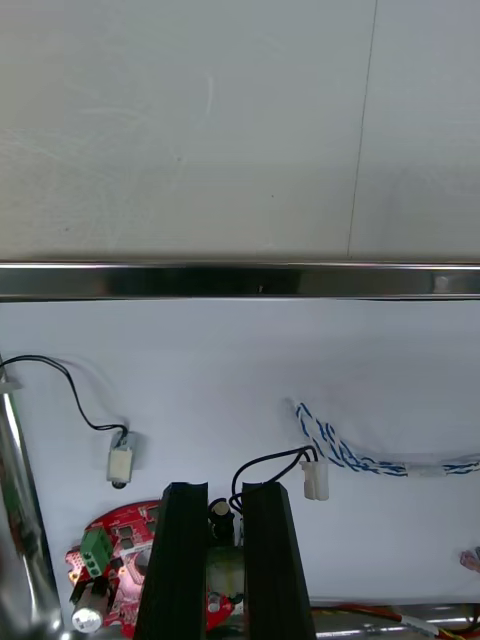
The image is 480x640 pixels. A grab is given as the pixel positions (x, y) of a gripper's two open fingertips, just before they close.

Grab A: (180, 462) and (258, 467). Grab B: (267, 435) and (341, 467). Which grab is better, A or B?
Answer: B

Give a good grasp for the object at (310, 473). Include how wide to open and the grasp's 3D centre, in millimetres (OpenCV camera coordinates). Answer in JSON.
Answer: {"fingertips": [[274, 442], [333, 462]], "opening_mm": 32, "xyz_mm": [35, 67, 183]}

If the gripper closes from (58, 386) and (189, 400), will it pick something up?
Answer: No

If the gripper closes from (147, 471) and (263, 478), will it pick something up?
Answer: No

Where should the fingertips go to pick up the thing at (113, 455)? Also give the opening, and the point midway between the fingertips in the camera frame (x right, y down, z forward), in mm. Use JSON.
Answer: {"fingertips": [[85, 450], [158, 455]], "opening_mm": 34, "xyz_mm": [-50, 66, 182]}

